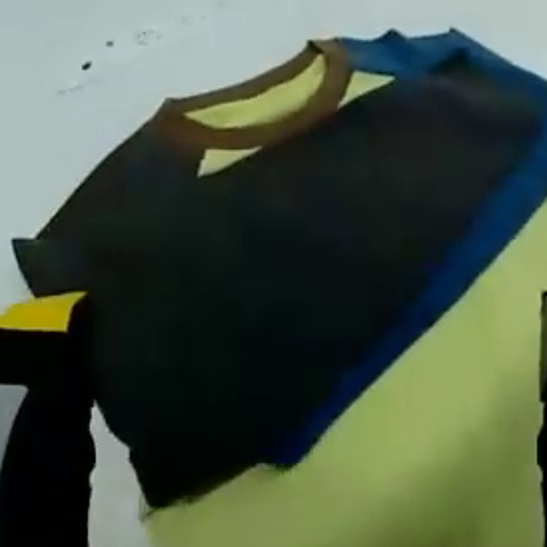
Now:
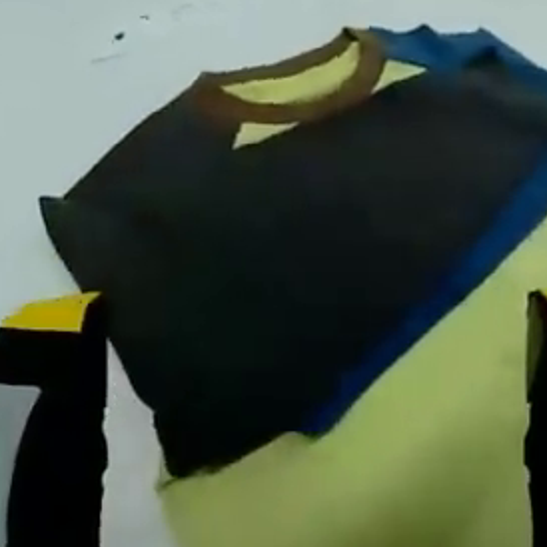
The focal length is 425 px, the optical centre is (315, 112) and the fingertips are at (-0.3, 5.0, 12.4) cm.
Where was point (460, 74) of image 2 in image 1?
[429, 81]
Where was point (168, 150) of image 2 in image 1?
[137, 180]
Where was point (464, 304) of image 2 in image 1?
[442, 319]
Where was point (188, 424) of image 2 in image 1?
[163, 456]
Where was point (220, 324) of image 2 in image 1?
[190, 356]
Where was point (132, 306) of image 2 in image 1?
[108, 339]
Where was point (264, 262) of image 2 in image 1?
[232, 291]
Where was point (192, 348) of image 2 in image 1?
[164, 381]
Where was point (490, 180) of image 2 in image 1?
[465, 188]
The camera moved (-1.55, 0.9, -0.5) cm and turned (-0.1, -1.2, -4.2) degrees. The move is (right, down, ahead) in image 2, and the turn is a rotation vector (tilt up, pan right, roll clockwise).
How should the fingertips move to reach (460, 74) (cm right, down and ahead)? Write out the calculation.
In image 1: (429, 81)
Lens distortion: too large to triangulate
Depth by eye ≈ 28.4 cm
Right of the camera ≈ 10.1 cm
Down from the camera ≈ -2.6 cm
Offset = (right, down, depth) - fingertips = (10.1, -2.6, 28.4) - (-0.3, 5.0, 12.4) = (10.4, -7.6, 16.0) cm
Between the fingers? no
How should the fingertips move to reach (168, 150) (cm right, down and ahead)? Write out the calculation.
In image 1: (137, 180)
Lens distortion: too large to triangulate
Depth by eye ≈ 22.3 cm
Right of the camera ≈ -8.0 cm
Down from the camera ≈ 2.1 cm
Offset = (right, down, depth) - fingertips = (-8.0, 2.1, 22.3) - (-0.3, 5.0, 12.4) = (-7.7, -2.9, 9.9) cm
Between the fingers? no
